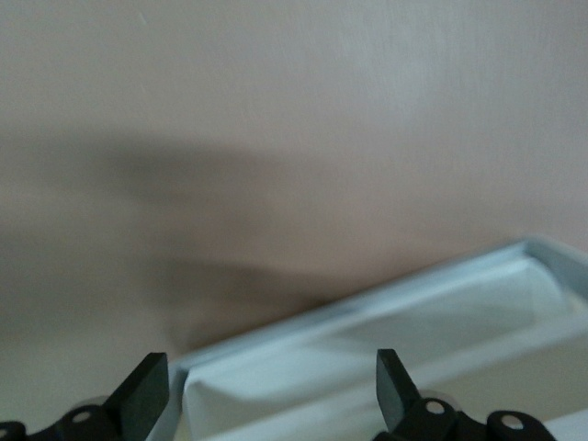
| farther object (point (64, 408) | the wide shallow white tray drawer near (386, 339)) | point (64, 408) |
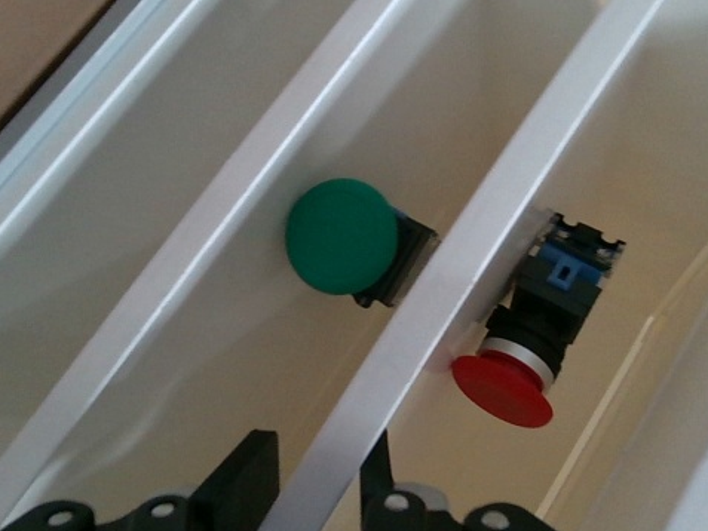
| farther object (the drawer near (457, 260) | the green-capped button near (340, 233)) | the green-capped button |
